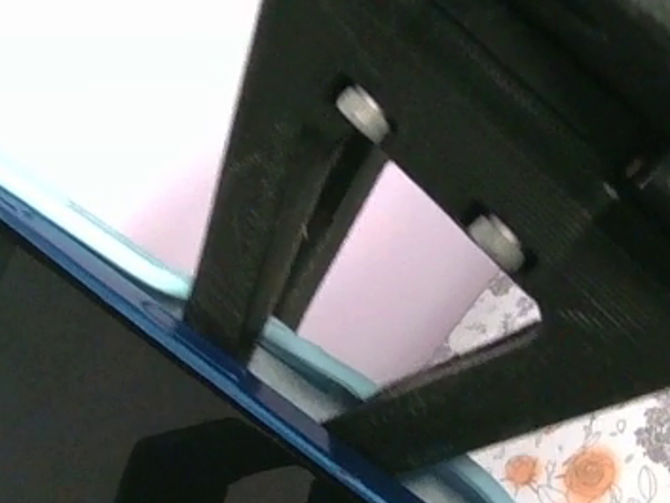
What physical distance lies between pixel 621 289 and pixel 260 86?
47 millimetres

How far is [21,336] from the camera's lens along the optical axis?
116 mm

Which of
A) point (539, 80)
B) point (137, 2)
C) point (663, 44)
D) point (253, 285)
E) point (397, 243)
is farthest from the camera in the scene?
point (397, 243)

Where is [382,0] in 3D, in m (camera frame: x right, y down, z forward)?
(0.005, -0.027, 0.089)

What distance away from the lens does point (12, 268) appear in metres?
0.116

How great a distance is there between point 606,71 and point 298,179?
0.132ft

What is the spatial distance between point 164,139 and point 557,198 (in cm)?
36.5

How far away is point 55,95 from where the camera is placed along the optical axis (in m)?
0.388

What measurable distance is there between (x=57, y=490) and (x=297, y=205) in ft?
0.172

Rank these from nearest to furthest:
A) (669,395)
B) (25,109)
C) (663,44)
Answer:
(663,44) → (25,109) → (669,395)

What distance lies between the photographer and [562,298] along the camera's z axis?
8.8 cm

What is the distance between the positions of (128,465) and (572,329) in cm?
6.1

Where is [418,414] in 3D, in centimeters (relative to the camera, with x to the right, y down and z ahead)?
(1.0, 2.0, 9.9)

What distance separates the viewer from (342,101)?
0.097 metres

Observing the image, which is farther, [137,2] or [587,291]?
[137,2]

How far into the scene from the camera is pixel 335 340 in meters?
0.519

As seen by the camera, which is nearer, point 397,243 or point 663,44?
point 663,44

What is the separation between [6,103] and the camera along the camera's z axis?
37.4 centimetres

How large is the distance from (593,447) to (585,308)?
392 mm

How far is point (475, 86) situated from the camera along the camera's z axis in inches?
3.39

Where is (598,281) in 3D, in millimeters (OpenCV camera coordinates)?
(27, 3, 84)

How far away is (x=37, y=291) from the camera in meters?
0.115

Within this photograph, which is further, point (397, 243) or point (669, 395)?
point (397, 243)
